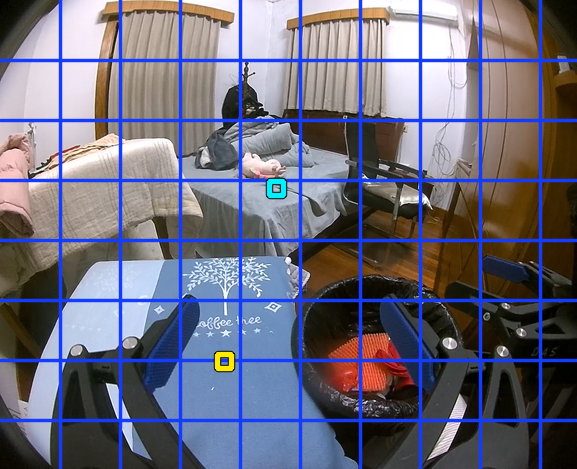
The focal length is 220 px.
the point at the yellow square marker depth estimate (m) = 0.31
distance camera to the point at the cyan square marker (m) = 1.19
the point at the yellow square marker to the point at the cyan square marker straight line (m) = 1.00
